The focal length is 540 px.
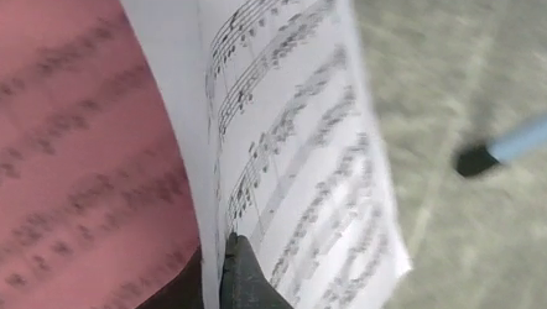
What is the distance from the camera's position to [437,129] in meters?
0.319

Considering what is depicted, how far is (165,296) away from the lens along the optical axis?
95mm

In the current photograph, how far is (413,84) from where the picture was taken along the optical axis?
0.305 meters

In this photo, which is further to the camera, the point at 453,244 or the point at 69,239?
the point at 453,244

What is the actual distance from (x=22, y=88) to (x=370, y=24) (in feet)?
0.572

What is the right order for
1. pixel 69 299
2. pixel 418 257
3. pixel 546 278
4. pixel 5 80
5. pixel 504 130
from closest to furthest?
1. pixel 5 80
2. pixel 69 299
3. pixel 418 257
4. pixel 504 130
5. pixel 546 278

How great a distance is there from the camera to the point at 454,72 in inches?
12.60

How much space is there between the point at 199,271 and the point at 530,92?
31.4 centimetres

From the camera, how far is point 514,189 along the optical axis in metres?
0.360

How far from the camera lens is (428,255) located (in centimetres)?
32.7

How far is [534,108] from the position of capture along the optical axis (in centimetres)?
36.0

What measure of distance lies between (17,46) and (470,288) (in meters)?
0.301

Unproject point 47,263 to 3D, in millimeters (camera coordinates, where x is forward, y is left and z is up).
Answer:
(216, 94, -46)

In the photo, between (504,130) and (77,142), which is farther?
(504,130)

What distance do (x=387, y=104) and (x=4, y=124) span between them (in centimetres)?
19.3

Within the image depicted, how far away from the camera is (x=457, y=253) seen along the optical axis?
33.9 centimetres

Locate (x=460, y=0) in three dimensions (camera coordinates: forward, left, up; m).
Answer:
(0.317, -0.108, 0.088)

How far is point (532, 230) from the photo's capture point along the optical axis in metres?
0.376

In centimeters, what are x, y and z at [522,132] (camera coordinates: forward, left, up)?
(29.0, -13.3, 1.1)

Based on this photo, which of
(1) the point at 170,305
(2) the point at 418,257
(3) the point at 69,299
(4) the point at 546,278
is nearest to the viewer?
(1) the point at 170,305

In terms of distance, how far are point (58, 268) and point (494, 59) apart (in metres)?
0.275

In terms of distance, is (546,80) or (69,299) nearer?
(69,299)

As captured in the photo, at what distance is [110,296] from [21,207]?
55 millimetres
